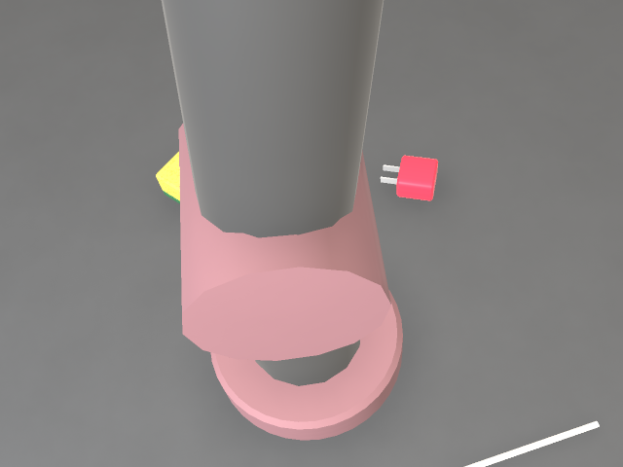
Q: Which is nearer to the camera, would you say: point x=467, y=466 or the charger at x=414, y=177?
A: That would be point x=467, y=466.
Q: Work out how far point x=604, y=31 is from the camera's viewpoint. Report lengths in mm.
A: Around 703 millimetres.
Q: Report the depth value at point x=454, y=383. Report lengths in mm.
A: 537 millimetres or so.
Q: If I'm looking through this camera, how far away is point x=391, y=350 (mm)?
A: It's 518 millimetres away.
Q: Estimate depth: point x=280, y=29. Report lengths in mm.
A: Close to 234 millimetres.
